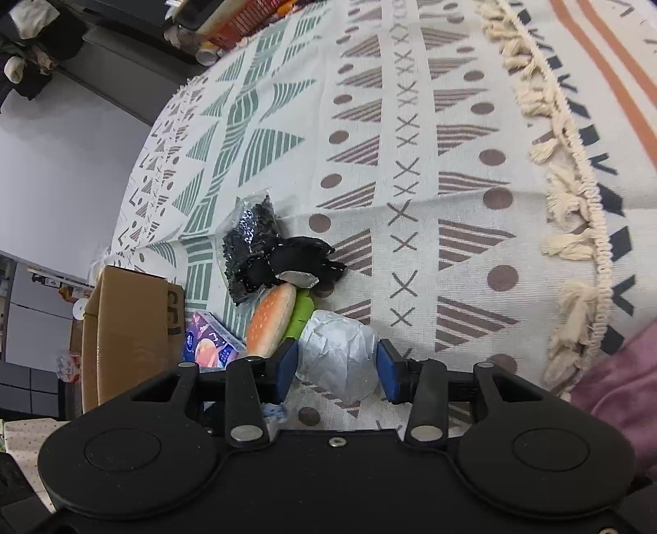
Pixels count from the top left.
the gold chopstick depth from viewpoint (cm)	No gold chopstick in view.
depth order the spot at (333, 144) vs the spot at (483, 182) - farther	spot at (333, 144)
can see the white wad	Yes.
